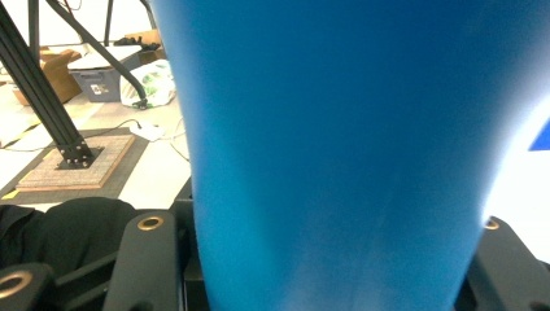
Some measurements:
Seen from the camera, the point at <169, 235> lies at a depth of 77 millimeters.
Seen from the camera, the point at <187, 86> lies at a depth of 50 millimeters.
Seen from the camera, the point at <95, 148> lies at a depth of 1684 millimeters.
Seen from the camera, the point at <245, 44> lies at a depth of 42 millimeters.
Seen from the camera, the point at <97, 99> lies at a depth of 2319 millimeters.
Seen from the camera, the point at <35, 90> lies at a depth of 1416 millimeters.
